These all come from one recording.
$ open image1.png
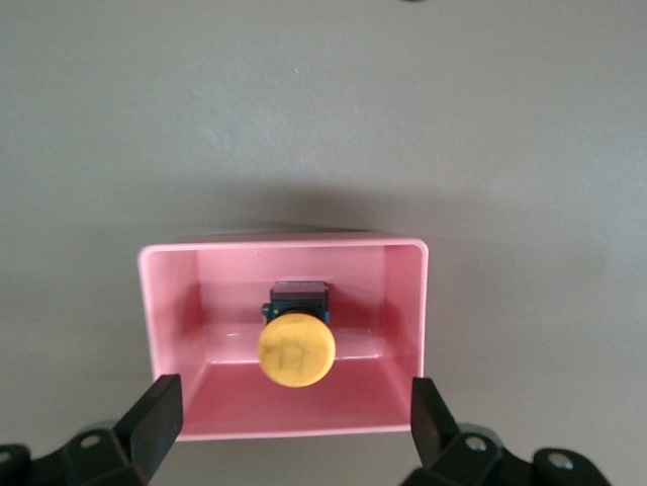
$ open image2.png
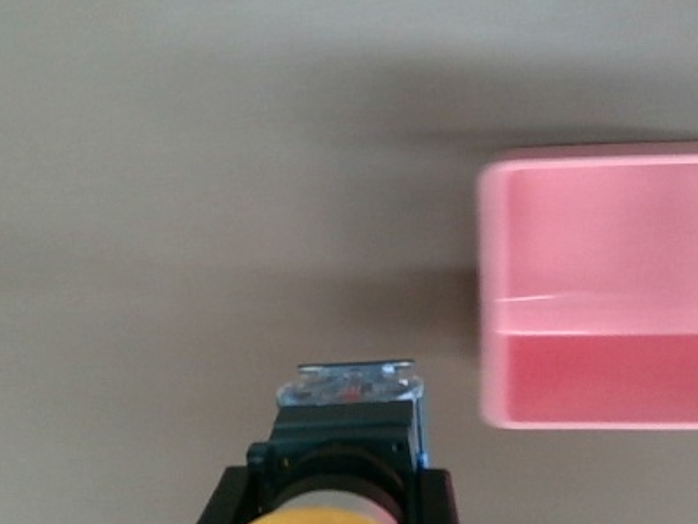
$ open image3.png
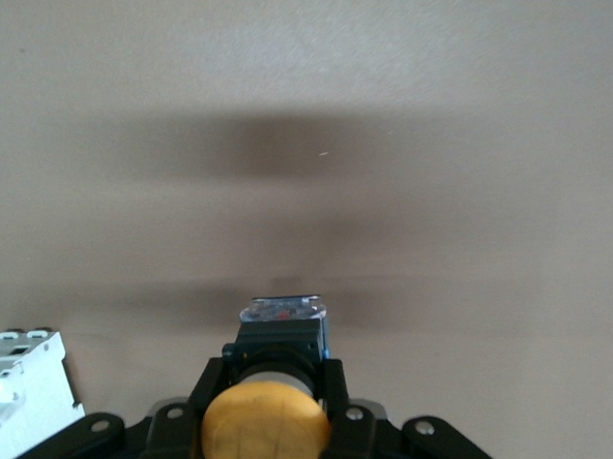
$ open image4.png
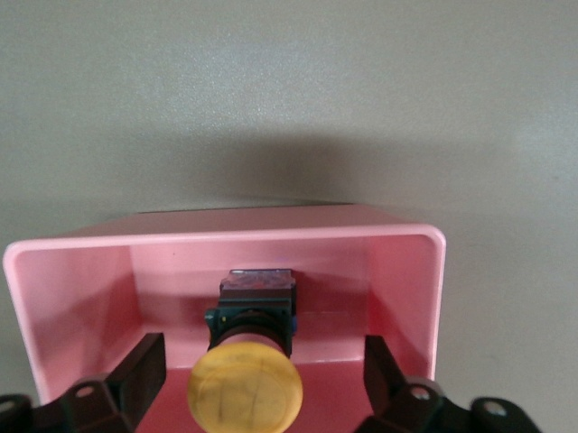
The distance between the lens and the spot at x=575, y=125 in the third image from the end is 11.6 in.
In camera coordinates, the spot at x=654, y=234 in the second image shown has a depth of 12.0 in.
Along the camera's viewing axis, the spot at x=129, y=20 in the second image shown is 12.1 in out.
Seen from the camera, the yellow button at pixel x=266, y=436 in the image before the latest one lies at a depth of 4.4 in.
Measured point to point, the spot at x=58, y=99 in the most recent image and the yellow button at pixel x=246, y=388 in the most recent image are 6.3 in apart.
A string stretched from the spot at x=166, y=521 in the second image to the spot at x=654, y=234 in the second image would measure 12.1 in.
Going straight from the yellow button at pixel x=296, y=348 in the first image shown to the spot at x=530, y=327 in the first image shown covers 7.5 in.
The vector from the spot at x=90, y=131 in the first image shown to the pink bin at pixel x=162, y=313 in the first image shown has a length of 5.2 in.
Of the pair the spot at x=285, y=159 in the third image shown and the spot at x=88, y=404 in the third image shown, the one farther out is the spot at x=88, y=404 in the third image shown.
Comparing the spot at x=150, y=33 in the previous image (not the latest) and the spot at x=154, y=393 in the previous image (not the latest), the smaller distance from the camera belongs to the spot at x=150, y=33 in the previous image (not the latest).
